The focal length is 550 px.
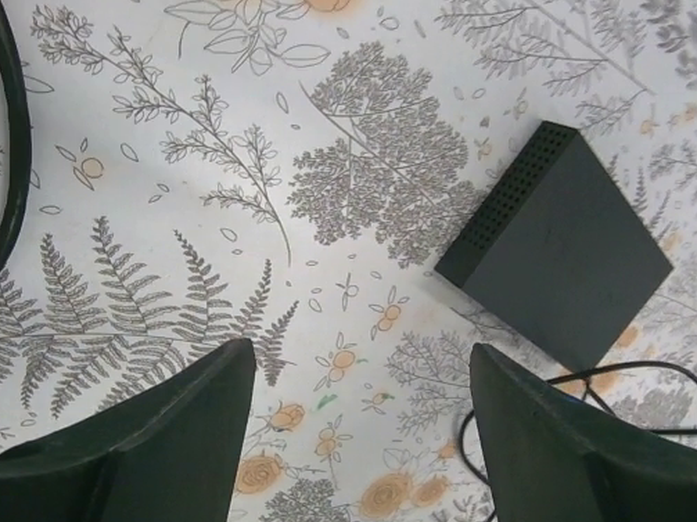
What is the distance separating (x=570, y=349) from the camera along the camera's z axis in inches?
13.54

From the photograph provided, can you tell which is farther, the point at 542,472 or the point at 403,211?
the point at 403,211

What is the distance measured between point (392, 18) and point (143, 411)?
19.5 centimetres

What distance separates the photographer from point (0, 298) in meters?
0.205

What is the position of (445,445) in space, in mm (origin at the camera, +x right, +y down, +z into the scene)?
(67, 127, 367)

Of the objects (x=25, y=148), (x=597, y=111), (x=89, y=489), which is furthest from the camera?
(x=597, y=111)

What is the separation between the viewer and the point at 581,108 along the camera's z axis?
0.299 m

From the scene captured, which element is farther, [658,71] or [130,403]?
[658,71]

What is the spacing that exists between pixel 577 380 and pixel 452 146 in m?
0.226

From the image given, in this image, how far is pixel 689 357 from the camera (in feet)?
1.585

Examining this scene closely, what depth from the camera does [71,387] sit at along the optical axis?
23.1 cm

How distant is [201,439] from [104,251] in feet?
0.440

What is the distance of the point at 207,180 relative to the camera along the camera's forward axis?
0.731 ft

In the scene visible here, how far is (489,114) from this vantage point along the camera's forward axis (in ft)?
0.895

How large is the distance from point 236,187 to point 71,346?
3.72 inches

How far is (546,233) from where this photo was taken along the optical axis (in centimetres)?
28.9

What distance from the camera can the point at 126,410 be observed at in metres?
0.094

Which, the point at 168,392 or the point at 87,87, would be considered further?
the point at 87,87

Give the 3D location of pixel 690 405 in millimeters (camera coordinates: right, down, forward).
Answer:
(347, 145, 528)

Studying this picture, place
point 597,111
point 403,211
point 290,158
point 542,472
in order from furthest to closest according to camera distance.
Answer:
point 597,111
point 403,211
point 290,158
point 542,472

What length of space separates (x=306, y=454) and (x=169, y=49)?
22.2cm

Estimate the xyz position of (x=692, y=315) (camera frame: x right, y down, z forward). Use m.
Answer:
(0.296, 0.046, 0.453)

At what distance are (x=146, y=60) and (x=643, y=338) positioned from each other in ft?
1.355
